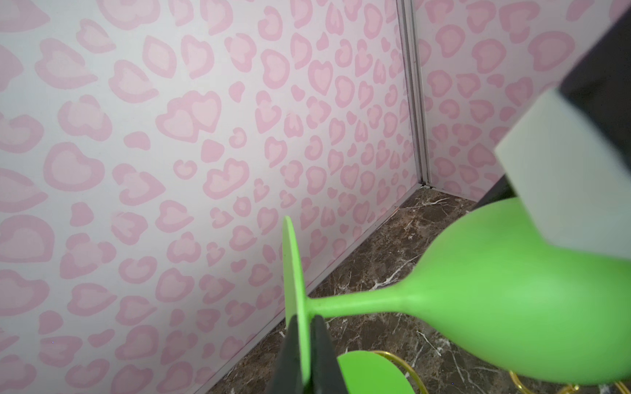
i need the depth for the spot at pixel x=375, y=387
(Unit: inches) A rough figure will do. Write numbers in words.
Seven inches
i need the depth for the spot at pixel x=568, y=97
(Unit: inches) A rough figure will do. Write numbers in words.
Two inches
i need the depth for the spot at pixel x=347, y=243
(Unit: inches) A rough figure will do. Write numbers in words.
Thirty-one inches
i need the depth for the spot at pixel x=87, y=378
(Unit: inches) A rough figure will do. Write numbers in words.
Seventeen inches
i need the depth for the spot at pixel x=360, y=271
(Unit: inches) A rough figure will do. Write numbers in words.
Twenty-seven inches
i need the depth for the spot at pixel x=99, y=3
(Unit: inches) A rough figure will do. Write numbers in words.
Thirteen inches
Calculate the distance from the spot at pixel x=494, y=330 to the spot at pixel x=99, y=3. (Unit: inches) A rough figure will do. Write numbers in words.
Twenty-two inches
How far is the spot at pixel x=375, y=387 from the spot at pixel x=347, y=243, in inches? A rough figure will do. Write numbers in words.
Twenty-four inches
